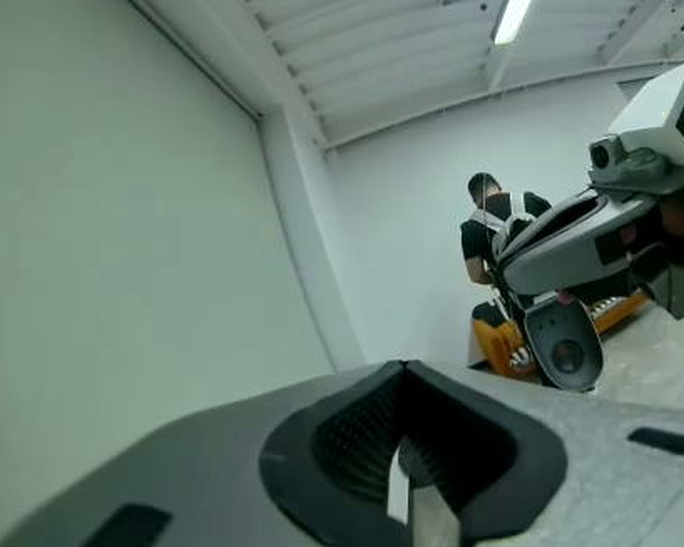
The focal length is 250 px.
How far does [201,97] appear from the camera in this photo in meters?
1.265

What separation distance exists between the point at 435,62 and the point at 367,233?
195.6cm

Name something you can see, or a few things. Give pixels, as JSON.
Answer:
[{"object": "person", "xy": [489, 214]}]

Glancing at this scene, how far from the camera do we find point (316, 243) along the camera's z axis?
62.45 inches

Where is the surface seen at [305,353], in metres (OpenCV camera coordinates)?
(-0.200, 0.425, 1.355)

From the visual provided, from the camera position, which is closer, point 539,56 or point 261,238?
point 261,238

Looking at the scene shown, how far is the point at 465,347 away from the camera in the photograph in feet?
7.776

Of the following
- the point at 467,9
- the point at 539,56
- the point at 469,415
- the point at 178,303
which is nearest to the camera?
the point at 469,415

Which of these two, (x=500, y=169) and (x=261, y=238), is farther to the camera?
(x=500, y=169)

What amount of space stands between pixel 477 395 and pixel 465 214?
261.4 cm

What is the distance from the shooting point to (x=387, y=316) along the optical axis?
252.9 cm

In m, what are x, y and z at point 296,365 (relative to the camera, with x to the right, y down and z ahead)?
(-0.225, 0.446, 1.233)

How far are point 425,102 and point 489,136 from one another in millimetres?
807

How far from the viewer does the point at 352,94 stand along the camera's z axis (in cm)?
219.8

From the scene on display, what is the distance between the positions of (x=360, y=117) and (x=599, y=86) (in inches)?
133.26

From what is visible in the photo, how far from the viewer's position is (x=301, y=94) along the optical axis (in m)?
1.980

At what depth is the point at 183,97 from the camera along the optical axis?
3.563ft

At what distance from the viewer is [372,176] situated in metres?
2.504
